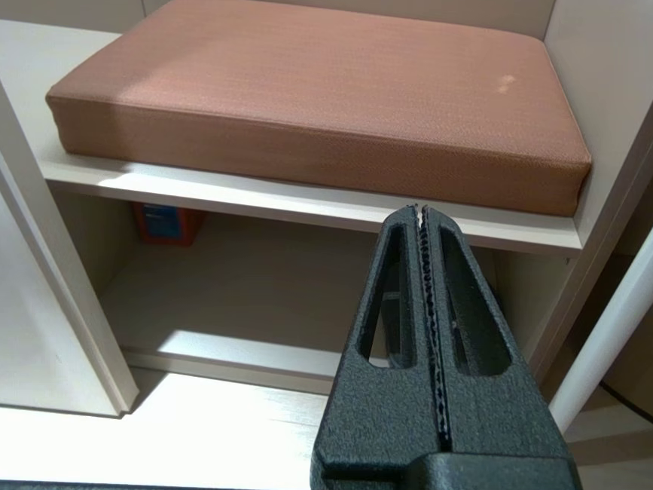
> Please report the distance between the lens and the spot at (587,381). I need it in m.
0.609 m.
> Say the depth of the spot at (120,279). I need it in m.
About 1.005 m.
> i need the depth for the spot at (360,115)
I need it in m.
0.607 m, roughly.
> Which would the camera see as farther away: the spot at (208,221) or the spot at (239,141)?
My answer is the spot at (208,221).
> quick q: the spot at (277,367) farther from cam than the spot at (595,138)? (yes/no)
Yes
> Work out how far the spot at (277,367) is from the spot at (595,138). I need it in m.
Close to 0.616 m.
